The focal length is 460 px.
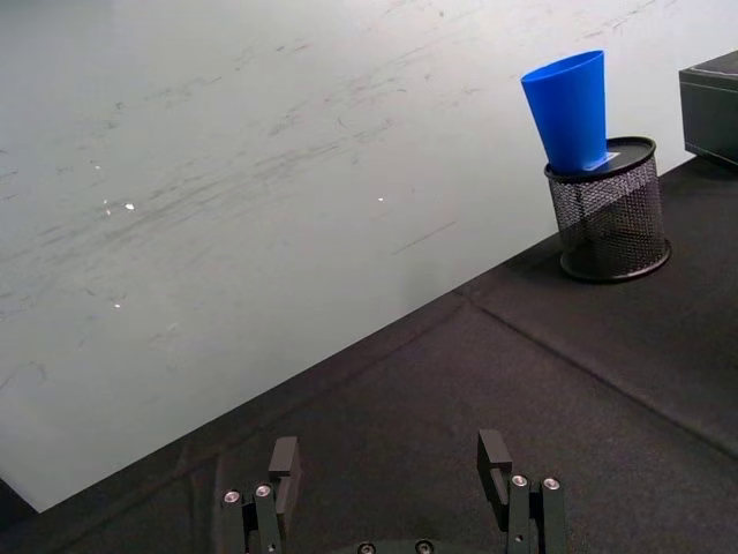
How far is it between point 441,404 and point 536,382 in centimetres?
7.0

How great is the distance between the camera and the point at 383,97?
2.138 feet

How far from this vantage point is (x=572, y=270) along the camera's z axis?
410 millimetres

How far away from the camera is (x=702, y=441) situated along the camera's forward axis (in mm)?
240

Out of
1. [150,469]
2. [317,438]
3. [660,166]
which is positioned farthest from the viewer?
[660,166]

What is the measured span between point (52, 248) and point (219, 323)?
0.237 meters

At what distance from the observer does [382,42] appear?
628mm

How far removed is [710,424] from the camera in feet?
0.807

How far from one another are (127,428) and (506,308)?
0.605m

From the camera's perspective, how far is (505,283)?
1.450ft

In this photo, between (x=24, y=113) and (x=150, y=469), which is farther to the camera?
(x=24, y=113)

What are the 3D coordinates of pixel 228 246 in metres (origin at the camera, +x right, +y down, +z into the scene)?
(-0.204, -0.034, 0.651)

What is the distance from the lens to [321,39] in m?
0.604

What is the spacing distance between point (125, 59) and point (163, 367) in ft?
1.384

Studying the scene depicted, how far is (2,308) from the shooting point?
0.588 metres

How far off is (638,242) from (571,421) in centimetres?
17.2

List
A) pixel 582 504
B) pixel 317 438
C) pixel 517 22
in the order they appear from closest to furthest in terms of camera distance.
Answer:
pixel 582 504 < pixel 317 438 < pixel 517 22

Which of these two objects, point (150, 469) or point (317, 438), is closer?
point (317, 438)

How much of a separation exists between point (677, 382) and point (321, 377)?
276mm

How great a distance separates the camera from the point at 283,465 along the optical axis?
0.159 meters

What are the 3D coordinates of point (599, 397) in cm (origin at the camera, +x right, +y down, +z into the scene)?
(14.6, 8.1, 28.9)

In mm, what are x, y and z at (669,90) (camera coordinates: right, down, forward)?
(530, -319, 800)
